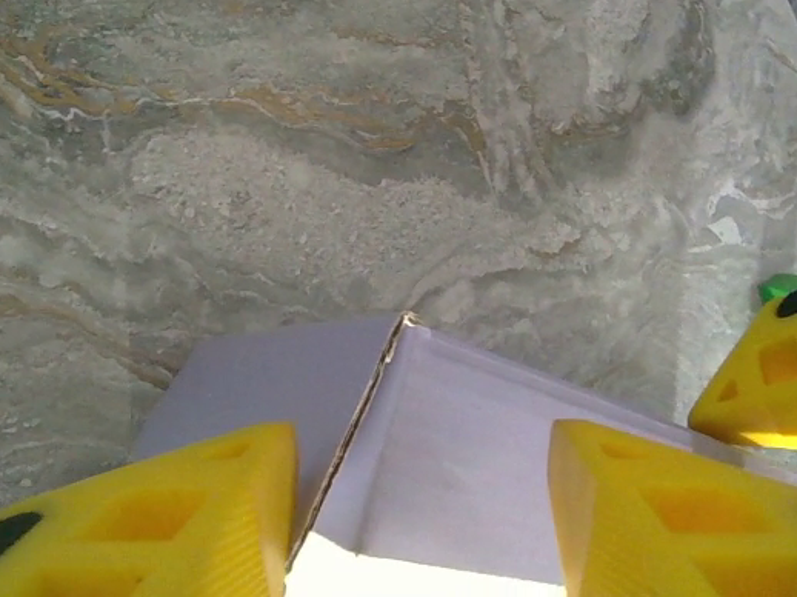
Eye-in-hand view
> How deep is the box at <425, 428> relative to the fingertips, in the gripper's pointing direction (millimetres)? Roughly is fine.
8
